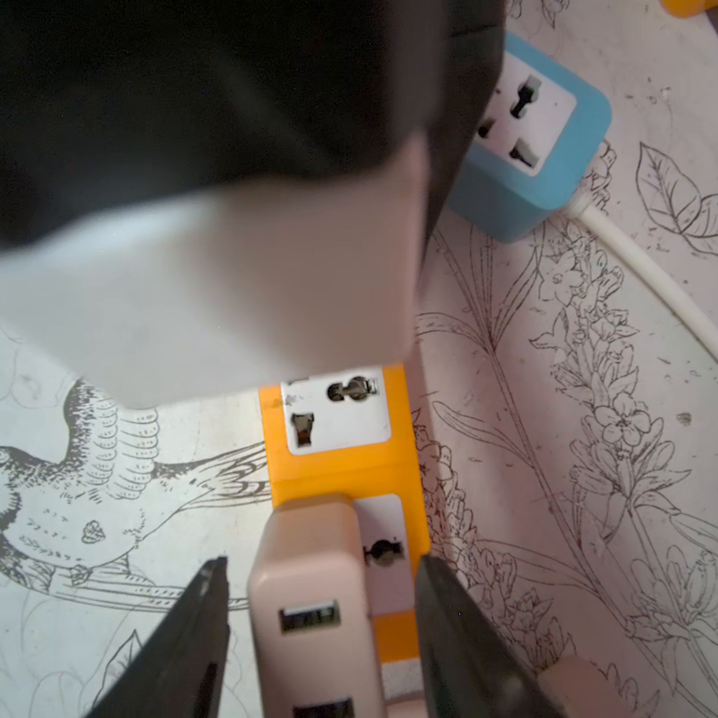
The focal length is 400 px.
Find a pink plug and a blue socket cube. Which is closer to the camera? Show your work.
Pink plug: at (304, 590), depth ~ 8.1 cm
Blue socket cube: at (529, 136), depth ~ 14.4 cm
Comparison: 8.1 < 14.4
Closer: pink plug
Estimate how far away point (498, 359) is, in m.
0.17
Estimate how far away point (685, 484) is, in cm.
16.7
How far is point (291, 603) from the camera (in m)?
0.08
